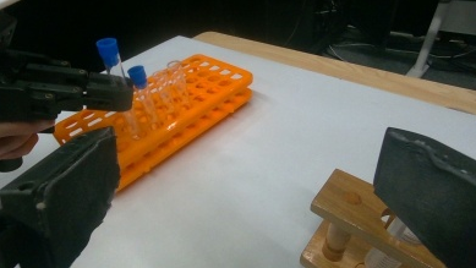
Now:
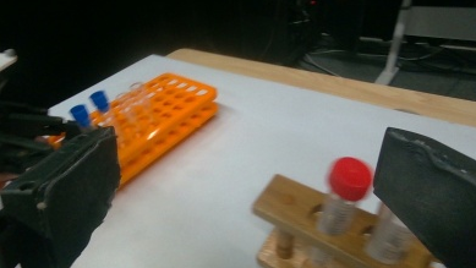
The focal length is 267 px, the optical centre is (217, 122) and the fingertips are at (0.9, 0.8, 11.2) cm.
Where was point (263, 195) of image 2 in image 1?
[323, 191]
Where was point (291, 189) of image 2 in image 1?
[355, 186]
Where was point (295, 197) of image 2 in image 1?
[361, 196]
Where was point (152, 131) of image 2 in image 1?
[184, 114]
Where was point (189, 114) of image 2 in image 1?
[222, 98]
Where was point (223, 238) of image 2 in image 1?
[261, 232]
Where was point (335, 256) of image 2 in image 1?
[404, 263]
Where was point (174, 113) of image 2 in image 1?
[207, 96]
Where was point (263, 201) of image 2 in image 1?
[324, 198]
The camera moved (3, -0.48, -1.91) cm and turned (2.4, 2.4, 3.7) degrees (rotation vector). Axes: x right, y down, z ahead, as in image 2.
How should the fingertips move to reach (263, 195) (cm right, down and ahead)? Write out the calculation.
Same point in image 1: (323, 191)
Lens distortion: small
With the camera's turn undone = (323, 191) rotated by (-2.4, -2.4, -3.7) degrees = (316, 195)
Parallax in x = 316 - 263 = 53 px
Pixels from centre = 316 - 217 = 99 px
Depth = (focal length × move right - pixels from centre × move ahead) / parallax = (267 × 3 - 99 × (-1.91)) / 53 = (801 - (-189.09)) / 53 = 990.09 / 53 = 18.7 cm
Right of the camera = (x - centre x) × depth / focal length = (263 - 217) × 18.7 / 267 = 3.2 cm
Down from the camera = (y - centre y) × depth / focal length = (195 - 122) × 18.7 / 267 = 5.1 cm
Offset = (right, down, depth) - fingertips = (3.2, 5.1, 18.7) - (0.9, 0.8, 11.2) = (2.3, 4.3, 7.5) cm
Would closing now pinch that exact spot? no
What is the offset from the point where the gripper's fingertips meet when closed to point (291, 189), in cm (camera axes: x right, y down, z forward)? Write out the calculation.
Same point in image 1: (355, 186)
Lens distortion: small
With the camera's turn undone = (355, 186) rotated by (-2.4, -2.4, -3.7) degrees = (347, 188)
Parallax in x = 347 - 291 = 56 px
Pixels from centre = 347 - 217 = 130 px
Depth = (focal length × move right - pixels from centre × move ahead) / parallax = (267 × 3 - 130 × (-1.91)) / 56 = (801 - (-248.3)) / 56 = 1049.3 / 56 = 18.7 cm
Right of the camera = (x - centre x) × depth / focal length = (291 - 217) × 18.7 / 267 = 5.2 cm
Down from the camera = (y - centre y) × depth / focal length = (189 - 122) × 18.7 / 267 = 4.7 cm
Offset = (right, down, depth) - fingertips = (5.2, 4.7, 18.7) - (0.9, 0.8, 11.2) = (4.3, 3.9, 7.5) cm
Would closing now pinch that exact spot? no
